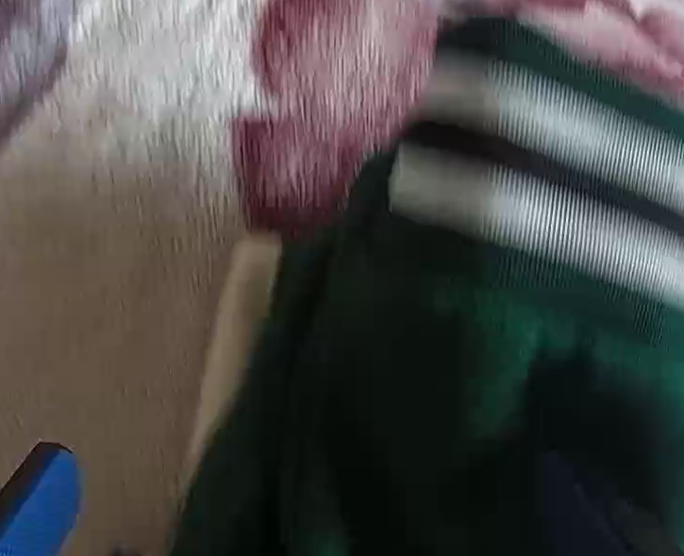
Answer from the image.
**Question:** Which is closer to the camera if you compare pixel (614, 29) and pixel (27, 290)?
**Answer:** pixel (27, 290)

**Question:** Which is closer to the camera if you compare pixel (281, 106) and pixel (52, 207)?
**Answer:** pixel (52, 207)

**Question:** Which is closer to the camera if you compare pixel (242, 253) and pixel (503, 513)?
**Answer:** pixel (503, 513)

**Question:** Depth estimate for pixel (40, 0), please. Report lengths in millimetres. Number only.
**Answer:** 238

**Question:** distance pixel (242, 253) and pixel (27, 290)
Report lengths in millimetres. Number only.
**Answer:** 86

